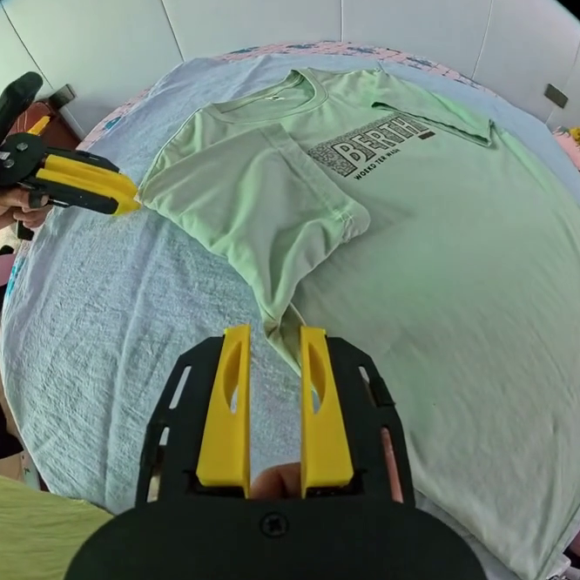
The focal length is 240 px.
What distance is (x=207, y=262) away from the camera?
0.212 m

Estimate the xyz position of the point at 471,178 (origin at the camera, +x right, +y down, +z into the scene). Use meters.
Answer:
(0.229, -0.154, 0.249)

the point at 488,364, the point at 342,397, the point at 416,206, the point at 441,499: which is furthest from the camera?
the point at 416,206

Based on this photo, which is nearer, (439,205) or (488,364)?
(488,364)

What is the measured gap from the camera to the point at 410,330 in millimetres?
175

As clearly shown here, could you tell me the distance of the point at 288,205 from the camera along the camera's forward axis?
0.227 m

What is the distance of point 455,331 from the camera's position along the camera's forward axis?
0.172 meters

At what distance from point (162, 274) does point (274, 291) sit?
11.4cm

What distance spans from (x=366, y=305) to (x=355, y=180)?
0.456 ft

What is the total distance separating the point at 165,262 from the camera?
0.217m

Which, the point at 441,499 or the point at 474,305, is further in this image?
the point at 474,305

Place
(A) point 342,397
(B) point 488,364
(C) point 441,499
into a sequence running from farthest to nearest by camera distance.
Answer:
(B) point 488,364
(C) point 441,499
(A) point 342,397

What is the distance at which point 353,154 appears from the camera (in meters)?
0.259

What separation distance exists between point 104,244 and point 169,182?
107 mm

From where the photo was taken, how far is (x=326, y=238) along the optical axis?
20.6 cm

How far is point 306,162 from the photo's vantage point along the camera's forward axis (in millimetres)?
254

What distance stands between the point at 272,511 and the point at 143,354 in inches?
7.45

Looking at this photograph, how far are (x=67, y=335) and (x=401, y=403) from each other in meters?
0.336

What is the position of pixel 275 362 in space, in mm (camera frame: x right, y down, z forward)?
(-10, 52, 170)

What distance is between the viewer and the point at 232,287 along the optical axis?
20.0 centimetres

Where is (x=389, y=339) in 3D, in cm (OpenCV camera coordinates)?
(7.6, 3.5, 17.3)

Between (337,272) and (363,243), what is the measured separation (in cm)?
3.8
